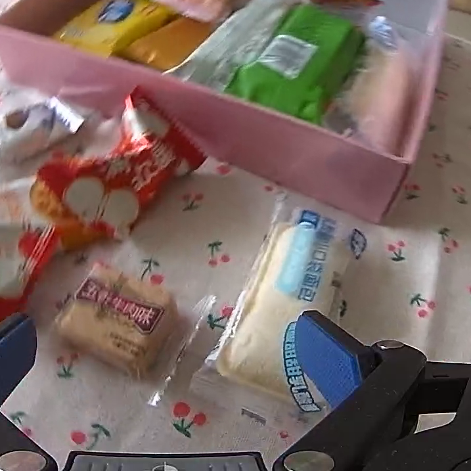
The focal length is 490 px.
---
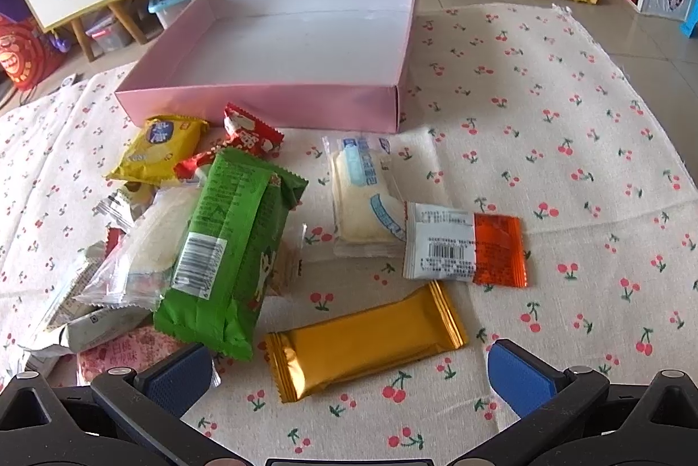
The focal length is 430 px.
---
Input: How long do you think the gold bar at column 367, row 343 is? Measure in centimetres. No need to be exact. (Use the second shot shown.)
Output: 11 cm
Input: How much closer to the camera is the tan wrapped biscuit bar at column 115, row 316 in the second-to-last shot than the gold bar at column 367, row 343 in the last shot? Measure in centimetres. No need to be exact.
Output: 3 cm
